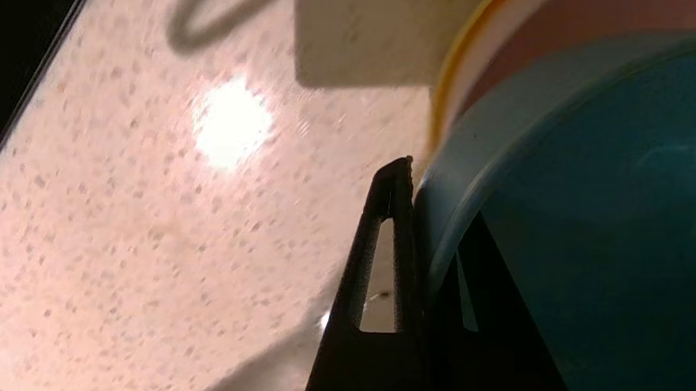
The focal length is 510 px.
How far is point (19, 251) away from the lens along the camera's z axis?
21.9 cm

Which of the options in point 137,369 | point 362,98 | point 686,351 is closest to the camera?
point 686,351

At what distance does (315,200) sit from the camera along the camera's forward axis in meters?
0.214

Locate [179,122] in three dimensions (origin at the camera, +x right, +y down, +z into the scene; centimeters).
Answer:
(-6.4, -2.8, 19.7)

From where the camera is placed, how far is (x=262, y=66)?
18.9cm

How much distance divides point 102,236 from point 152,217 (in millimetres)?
24

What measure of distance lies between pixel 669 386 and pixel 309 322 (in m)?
0.147

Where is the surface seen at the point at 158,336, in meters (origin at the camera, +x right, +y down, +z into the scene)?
(-0.089, 0.066, 0.241)

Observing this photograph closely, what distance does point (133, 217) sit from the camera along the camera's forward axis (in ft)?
0.702

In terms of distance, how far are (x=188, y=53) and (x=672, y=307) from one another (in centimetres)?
18.6

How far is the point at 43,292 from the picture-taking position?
0.228 meters

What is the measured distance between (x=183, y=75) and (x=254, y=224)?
66 millimetres

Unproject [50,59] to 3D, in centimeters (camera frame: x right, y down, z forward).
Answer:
(-10.6, -4.8, 18.4)

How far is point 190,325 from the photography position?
0.785 feet

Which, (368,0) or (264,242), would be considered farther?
(264,242)

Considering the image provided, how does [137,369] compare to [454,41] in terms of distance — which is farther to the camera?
[137,369]

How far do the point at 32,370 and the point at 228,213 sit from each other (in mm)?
131

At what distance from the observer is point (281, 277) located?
0.753 ft

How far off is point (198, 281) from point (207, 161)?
2.27 inches

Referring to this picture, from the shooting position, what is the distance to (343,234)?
22.1 centimetres

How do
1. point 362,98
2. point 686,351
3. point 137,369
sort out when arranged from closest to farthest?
point 686,351 → point 362,98 → point 137,369

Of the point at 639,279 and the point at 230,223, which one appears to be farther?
the point at 230,223

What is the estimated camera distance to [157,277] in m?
0.227
